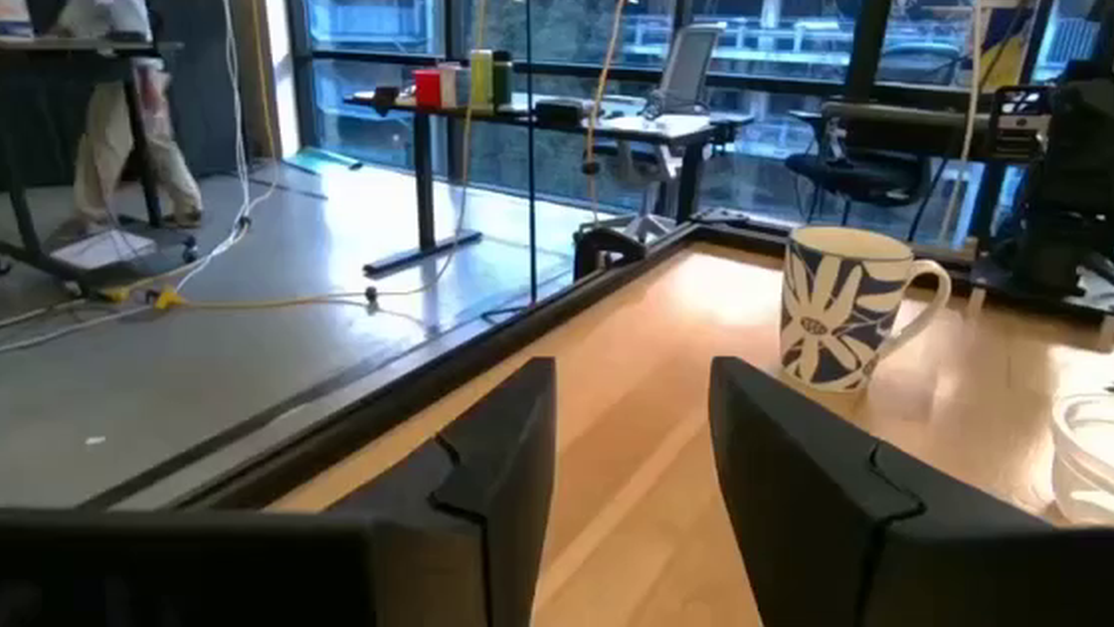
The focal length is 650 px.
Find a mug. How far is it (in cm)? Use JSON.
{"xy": [854, 267], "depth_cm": 43.6}
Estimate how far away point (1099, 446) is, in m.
0.38
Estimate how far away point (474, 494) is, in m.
0.06
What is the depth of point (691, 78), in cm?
283.8
